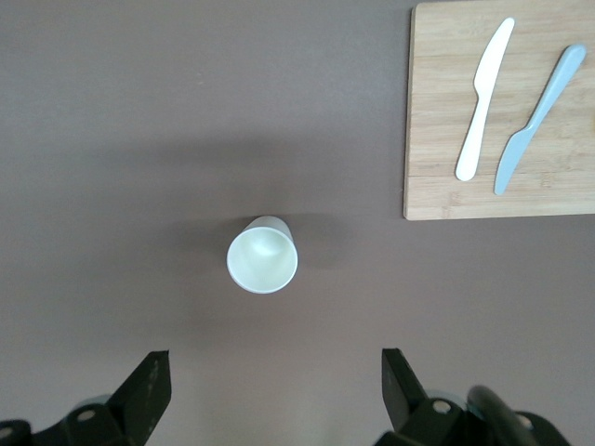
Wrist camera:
<question>Where does the wooden cutting board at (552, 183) sit relative to the end effector, in its frame, along all three axes, in cm?</question>
<answer>right 32.0 cm; up 7.8 cm; forward 27.6 cm</answer>
<question>What is the projected distance from the fingertips to the cup along the approach direction, in cm?</question>
<answer>28.2 cm</answer>
<question>Before grasping the cup, does the gripper need to go left? (Y/N)</question>
<answer>Y</answer>
